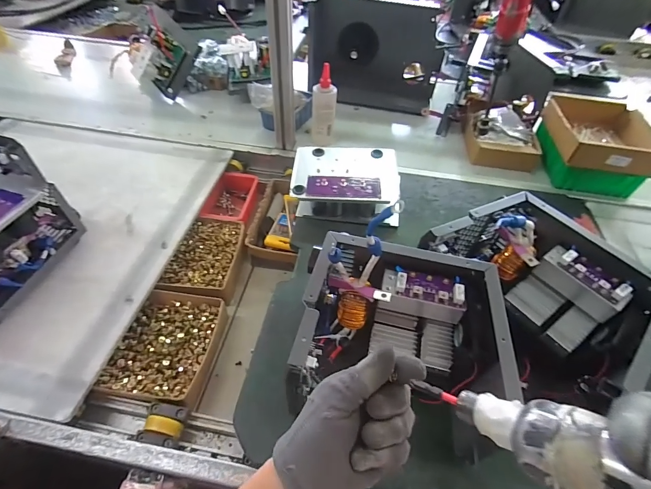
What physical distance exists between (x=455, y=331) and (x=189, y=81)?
95.4 centimetres

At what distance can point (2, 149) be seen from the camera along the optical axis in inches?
18.49

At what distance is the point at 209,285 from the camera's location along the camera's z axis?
599 mm

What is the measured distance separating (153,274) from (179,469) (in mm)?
305

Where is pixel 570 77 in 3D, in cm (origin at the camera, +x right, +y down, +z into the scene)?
(76.2, -51.8, 105.2)

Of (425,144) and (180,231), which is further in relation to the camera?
(425,144)

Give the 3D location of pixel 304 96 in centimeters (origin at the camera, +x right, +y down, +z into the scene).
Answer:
(-5.2, -36.9, 84.2)

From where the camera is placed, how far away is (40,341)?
1.613 feet

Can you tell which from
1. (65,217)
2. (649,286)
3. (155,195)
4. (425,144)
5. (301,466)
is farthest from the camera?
(425,144)

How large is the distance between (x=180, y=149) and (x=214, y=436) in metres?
0.613

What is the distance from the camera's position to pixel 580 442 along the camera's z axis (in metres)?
0.154

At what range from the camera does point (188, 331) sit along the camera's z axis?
21.67 inches

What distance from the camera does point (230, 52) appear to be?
2.796ft

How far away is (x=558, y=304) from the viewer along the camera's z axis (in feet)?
1.497

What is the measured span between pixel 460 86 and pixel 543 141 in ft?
0.815

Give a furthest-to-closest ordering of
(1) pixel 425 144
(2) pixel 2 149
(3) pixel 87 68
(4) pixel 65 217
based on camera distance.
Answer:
(3) pixel 87 68 > (1) pixel 425 144 > (4) pixel 65 217 > (2) pixel 2 149

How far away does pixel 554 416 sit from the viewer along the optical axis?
166mm

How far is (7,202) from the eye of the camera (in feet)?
1.643

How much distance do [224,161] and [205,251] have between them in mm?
236

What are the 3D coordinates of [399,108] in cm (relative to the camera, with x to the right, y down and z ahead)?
(21.2, -39.0, 97.3)

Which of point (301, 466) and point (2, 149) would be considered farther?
point (2, 149)

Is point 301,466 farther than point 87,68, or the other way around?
point 87,68

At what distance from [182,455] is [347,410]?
0.262 meters
